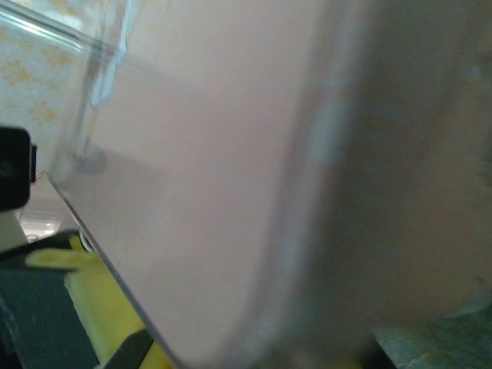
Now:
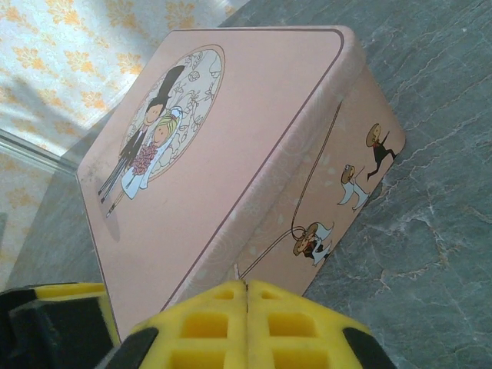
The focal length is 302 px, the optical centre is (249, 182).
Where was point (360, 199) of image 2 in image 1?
out of view
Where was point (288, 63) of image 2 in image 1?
out of view
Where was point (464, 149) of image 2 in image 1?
out of view
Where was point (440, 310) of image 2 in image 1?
out of view
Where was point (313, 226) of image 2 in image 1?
out of view
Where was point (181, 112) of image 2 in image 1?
out of view
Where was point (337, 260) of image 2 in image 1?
out of view
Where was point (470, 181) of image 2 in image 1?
out of view
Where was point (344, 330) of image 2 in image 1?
on the gripper
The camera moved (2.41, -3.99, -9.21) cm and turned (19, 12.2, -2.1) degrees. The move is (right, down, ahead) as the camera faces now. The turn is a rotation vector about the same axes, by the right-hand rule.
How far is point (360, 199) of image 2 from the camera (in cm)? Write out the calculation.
Match in image 1: out of view, so can't triangulate
Depth by eye ≈ 17.5 cm
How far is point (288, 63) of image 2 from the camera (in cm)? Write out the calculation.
Match in image 1: out of view, so can't triangulate
Depth by eye ≈ 13.9 cm
